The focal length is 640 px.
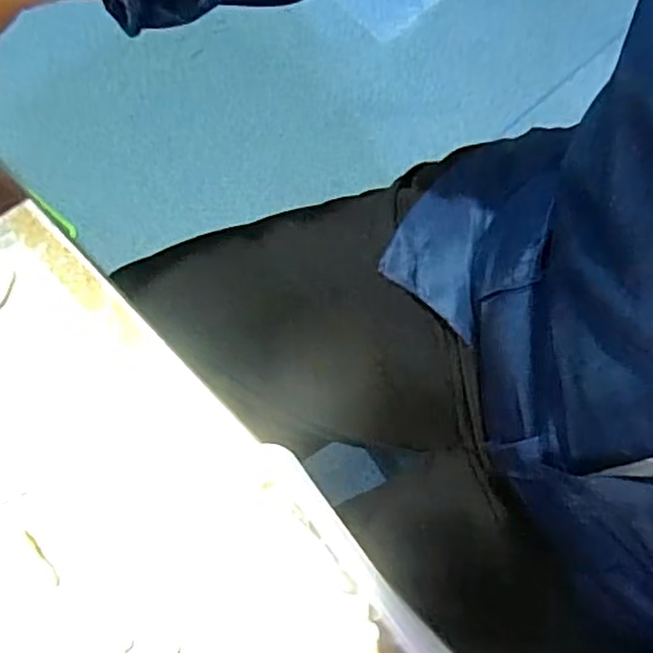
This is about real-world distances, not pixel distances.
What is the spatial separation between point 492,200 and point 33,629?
37.2 centimetres

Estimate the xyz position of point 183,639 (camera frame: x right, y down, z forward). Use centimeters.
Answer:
(-6.3, 13.8, 26.5)

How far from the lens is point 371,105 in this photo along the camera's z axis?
4.185ft

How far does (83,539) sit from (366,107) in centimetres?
112.4

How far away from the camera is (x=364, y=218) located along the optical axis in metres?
0.50

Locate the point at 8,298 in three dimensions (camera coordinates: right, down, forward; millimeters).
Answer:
(-162, -13, 330)

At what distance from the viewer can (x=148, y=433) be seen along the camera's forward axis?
313 mm

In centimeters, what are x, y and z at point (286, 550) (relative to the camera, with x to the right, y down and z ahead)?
(-1.8, 10.4, 28.4)

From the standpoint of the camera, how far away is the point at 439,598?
15.81 inches

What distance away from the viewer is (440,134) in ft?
4.23

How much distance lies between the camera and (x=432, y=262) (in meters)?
0.45

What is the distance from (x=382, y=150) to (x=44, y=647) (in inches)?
44.46

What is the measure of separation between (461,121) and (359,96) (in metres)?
0.20

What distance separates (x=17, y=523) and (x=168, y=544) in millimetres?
73

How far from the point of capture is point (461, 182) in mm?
480

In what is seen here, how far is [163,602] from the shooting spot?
27.4 cm

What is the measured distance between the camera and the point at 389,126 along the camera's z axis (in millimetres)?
1279
